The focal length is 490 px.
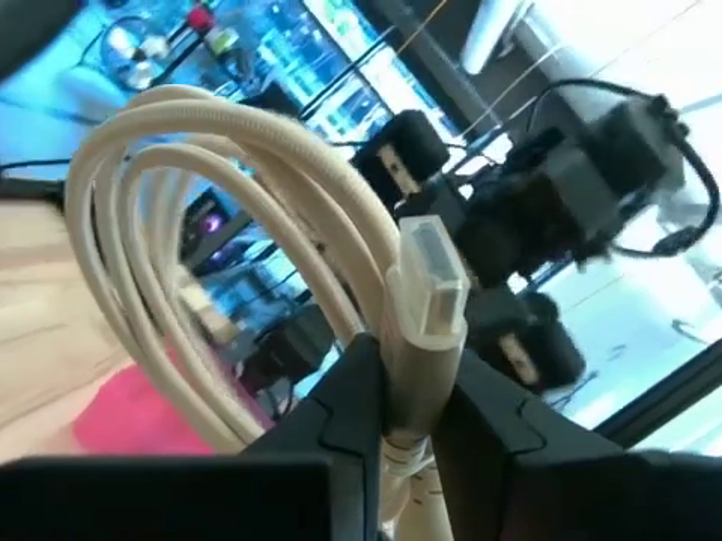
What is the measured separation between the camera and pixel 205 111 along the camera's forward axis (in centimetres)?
11.1

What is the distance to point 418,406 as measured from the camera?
0.293ft

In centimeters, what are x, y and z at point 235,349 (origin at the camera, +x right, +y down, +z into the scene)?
(-18.3, 11.5, 70.9)

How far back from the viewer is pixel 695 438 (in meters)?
3.85

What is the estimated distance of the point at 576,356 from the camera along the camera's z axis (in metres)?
0.28

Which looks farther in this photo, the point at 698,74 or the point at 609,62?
the point at 609,62

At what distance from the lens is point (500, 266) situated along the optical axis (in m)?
0.29

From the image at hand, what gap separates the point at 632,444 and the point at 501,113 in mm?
4228

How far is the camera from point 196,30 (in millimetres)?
4312

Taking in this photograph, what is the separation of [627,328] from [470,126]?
222.1 centimetres

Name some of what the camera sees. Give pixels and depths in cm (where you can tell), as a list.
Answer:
- USB plug [406,394]: 8.9 cm
- coil [223,166]

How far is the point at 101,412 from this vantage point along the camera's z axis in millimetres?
436

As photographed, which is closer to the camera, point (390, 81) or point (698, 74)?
point (698, 74)

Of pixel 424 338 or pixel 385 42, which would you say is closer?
pixel 424 338

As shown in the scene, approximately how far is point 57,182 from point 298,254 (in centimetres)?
68.5

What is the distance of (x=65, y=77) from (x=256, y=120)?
4006mm

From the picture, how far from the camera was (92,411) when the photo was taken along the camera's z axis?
43.8 cm

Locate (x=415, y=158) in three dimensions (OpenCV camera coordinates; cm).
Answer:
(3.3, -6.8, 29.6)
